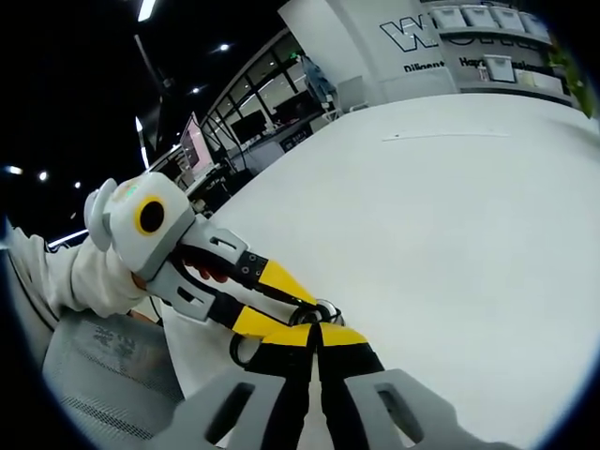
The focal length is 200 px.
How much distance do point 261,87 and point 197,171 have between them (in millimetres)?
3748

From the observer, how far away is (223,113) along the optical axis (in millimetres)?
4263

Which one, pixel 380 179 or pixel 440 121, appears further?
pixel 440 121

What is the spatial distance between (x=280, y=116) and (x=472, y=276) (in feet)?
10.221

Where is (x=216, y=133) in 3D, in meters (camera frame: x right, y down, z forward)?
(-2.499, -2.590, 4.462)

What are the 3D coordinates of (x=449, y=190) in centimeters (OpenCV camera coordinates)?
(16.5, -4.6, 18.8)

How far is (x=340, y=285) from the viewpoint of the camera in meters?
0.173

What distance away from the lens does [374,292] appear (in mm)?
149

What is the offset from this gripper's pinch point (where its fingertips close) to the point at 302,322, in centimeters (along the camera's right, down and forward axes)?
(-0.9, 0.9, 1.5)

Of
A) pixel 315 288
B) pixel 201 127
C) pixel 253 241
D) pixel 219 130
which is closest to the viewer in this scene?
pixel 315 288

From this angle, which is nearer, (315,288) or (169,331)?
(315,288)

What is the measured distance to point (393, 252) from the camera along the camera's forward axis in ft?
0.559

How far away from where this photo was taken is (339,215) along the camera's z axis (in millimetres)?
256

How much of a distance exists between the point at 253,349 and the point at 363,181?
27.1cm

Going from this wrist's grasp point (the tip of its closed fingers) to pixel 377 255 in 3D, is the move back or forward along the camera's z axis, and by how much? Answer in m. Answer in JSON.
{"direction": "forward", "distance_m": 0.052}

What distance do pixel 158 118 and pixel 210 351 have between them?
0.744m

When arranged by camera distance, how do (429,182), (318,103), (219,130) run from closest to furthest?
(429,182)
(318,103)
(219,130)

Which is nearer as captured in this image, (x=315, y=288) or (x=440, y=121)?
(x=315, y=288)

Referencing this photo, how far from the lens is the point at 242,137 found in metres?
2.366

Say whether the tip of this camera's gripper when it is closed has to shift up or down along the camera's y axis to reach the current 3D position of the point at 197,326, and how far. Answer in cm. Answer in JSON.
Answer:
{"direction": "down", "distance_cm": 6.9}

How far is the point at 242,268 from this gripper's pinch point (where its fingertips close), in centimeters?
6.7

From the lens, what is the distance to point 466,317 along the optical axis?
0.093 metres

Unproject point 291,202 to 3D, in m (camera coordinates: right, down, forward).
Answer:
(-0.033, -0.049, 0.358)

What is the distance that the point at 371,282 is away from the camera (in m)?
0.158

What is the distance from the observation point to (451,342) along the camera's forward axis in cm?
8.8

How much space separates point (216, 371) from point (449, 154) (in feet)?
1.387

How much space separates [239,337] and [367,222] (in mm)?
187
